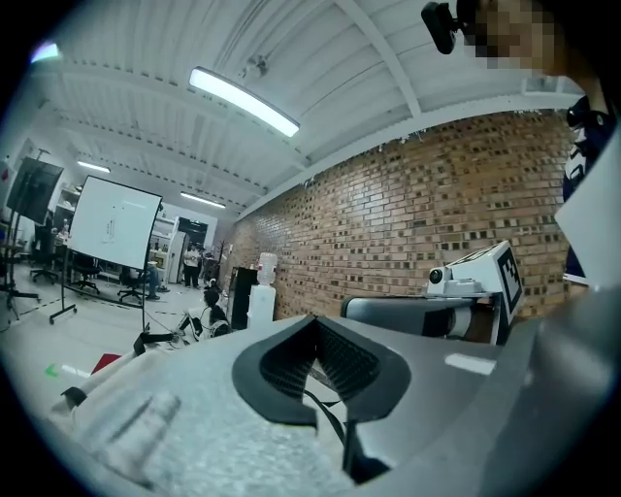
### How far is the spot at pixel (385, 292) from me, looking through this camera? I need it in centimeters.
About 102.8 centimeters.

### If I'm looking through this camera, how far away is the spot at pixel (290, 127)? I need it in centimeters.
Somewhere near 125.2 centimeters.

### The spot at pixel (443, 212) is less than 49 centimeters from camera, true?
No.

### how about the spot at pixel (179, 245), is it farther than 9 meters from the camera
No.

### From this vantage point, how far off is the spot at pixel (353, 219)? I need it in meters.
Around 1.378 meters.

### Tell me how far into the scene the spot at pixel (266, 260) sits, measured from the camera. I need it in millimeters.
1917 millimeters.

